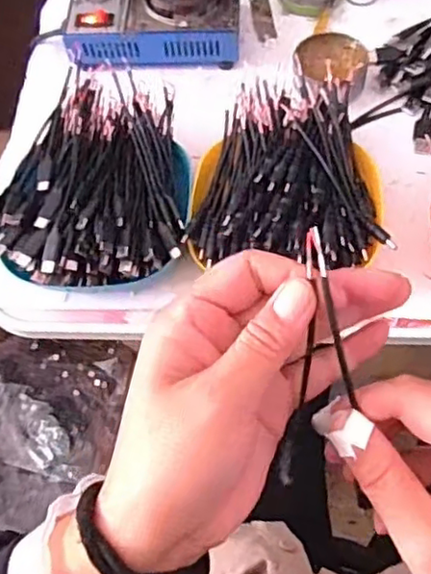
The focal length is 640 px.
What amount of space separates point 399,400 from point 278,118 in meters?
0.28

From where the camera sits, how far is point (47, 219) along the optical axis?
445 mm

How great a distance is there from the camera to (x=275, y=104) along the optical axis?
48.8cm

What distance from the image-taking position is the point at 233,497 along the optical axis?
25.9 cm

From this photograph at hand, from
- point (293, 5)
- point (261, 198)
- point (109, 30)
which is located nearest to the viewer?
point (261, 198)

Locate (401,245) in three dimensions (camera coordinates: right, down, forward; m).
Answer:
(0.143, -0.032, 0.484)

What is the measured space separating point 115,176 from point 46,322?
4.62 inches

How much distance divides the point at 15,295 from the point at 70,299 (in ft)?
0.13

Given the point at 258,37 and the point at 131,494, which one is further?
the point at 258,37

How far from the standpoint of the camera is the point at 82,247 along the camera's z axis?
0.44 m

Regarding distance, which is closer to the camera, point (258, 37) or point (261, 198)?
point (261, 198)

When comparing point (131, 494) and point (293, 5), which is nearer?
point (131, 494)

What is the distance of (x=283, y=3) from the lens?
24.00 inches

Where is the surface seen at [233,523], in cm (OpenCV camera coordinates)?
(0.8, 9.6, 26.2)

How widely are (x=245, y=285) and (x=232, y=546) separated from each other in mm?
227

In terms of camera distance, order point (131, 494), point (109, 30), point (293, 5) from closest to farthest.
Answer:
point (131, 494) < point (109, 30) < point (293, 5)

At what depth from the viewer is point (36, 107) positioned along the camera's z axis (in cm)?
57.9

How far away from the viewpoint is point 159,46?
0.55m

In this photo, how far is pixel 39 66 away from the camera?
0.59 meters

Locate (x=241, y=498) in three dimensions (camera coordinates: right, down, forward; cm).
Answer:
(1.1, 8.6, 26.3)

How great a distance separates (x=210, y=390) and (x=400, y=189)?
1.063 ft

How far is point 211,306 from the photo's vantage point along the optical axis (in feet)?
0.86

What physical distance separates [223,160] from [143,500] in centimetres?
30.6
